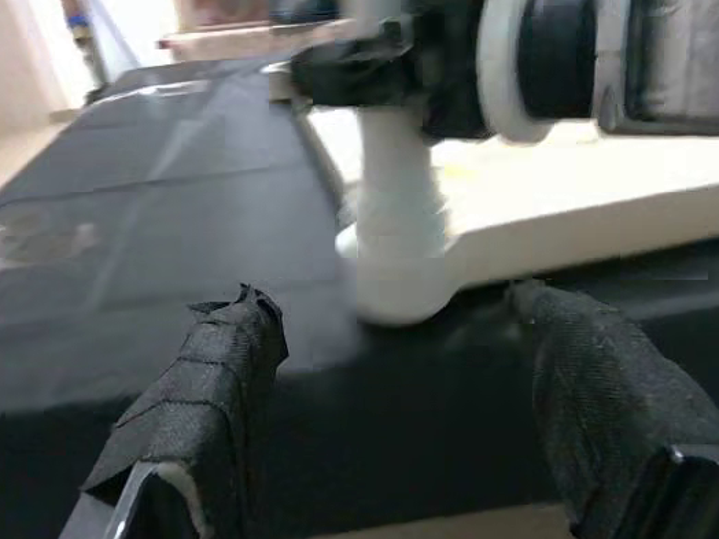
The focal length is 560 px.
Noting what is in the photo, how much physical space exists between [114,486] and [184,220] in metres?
0.347

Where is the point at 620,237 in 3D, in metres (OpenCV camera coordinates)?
(0.135, -0.016, 0.285)

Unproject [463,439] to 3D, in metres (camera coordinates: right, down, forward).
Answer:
(0.045, 0.074, 0.244)

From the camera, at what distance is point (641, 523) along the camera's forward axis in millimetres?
65

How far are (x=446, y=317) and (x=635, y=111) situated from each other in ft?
0.422

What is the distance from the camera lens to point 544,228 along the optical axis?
270 millimetres

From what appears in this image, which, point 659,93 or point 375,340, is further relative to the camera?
point 375,340

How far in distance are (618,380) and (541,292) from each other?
0.028 meters

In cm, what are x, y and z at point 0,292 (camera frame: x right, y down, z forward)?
(-20.9, 1.4, 32.3)

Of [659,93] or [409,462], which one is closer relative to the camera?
[659,93]

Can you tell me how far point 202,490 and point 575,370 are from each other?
5.2cm

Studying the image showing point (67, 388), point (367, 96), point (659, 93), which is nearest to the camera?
point (659, 93)

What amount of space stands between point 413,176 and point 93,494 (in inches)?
7.75

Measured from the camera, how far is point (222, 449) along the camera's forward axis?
6.9cm

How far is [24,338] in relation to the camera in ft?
0.920

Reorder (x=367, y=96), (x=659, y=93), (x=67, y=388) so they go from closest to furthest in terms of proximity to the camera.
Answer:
(x=659, y=93) < (x=367, y=96) < (x=67, y=388)

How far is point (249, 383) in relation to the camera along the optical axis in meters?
0.079

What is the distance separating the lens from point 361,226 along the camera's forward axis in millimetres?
255

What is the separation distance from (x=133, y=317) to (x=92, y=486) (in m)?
0.243

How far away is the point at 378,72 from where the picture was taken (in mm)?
194

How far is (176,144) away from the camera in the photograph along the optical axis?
0.545m

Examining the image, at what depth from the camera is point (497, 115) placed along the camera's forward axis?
0.636 ft

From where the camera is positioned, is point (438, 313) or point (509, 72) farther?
point (438, 313)
